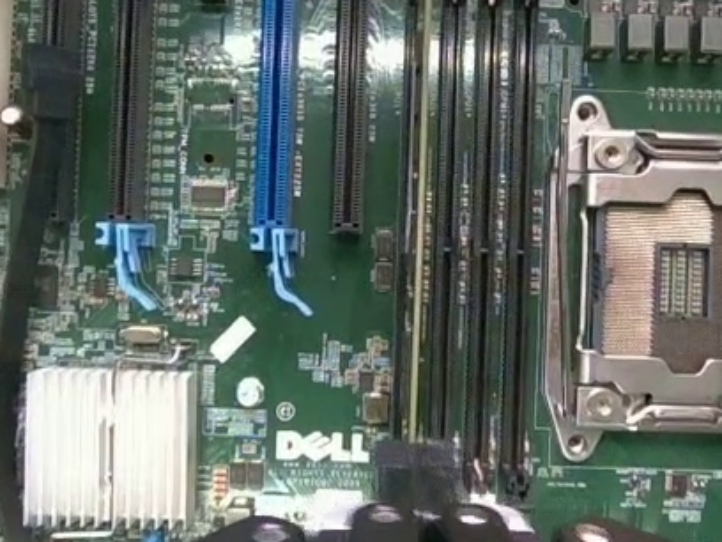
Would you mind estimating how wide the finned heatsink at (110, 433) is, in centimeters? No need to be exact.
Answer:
approx. 4 cm
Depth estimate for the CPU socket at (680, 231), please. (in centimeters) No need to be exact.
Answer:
approx. 20 cm
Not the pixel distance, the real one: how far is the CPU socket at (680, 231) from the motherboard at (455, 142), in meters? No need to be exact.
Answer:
approx. 0.07 m
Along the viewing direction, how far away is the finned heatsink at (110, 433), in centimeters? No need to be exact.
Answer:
approx. 19 cm
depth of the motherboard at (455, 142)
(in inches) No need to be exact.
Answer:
approx. 8 in
